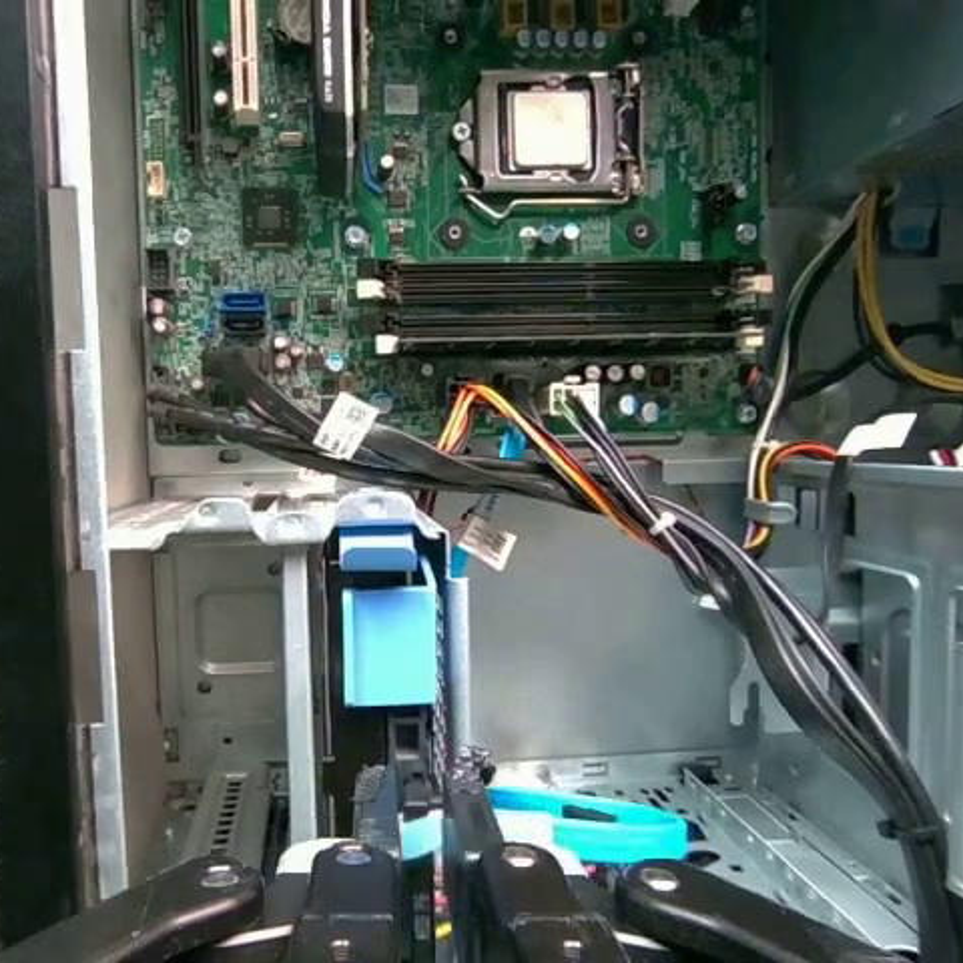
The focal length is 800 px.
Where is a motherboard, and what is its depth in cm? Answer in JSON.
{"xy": [408, 199], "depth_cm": 30.6}
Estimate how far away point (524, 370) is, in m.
0.307
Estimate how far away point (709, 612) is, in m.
0.345
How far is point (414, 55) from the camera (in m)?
0.303
